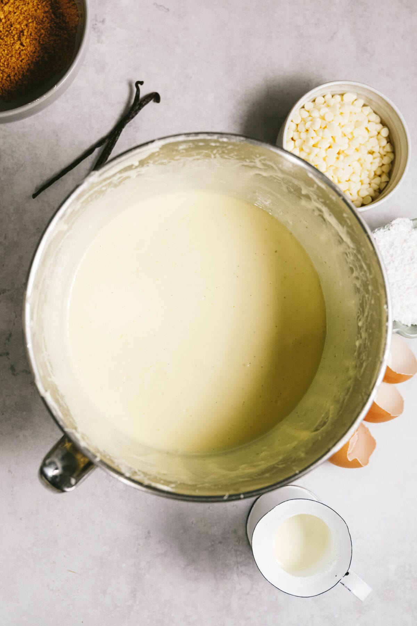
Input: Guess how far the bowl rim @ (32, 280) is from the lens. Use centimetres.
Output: About 38.9 cm from the camera.
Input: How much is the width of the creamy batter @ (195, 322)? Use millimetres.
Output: Roughly 181 mm.
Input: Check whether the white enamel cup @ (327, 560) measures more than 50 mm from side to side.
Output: yes
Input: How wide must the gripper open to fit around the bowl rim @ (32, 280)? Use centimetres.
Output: Looks like 21.5 cm.
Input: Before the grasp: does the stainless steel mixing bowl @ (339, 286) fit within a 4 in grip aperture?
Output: no
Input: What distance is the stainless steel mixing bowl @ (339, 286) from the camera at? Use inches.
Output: It's about 18.0 in away.
